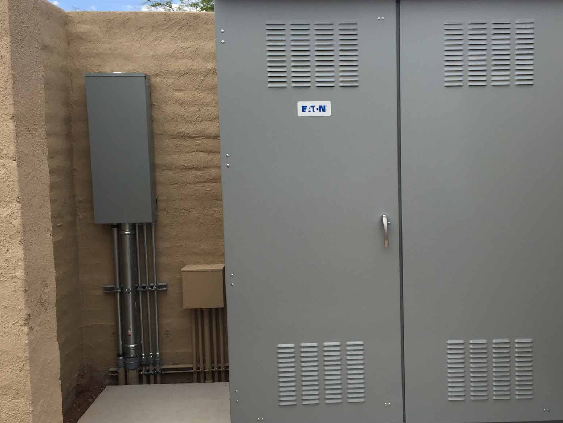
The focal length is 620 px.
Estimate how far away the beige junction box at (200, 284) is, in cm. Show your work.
Edges: (203, 264), (203, 309)
True size ≈ 24.4 cm
Apparent size = 309 - 264 = 45 px
Depth = focal length · true size / apparent size = 620 · 24.4 / 45 = 336.2 cm
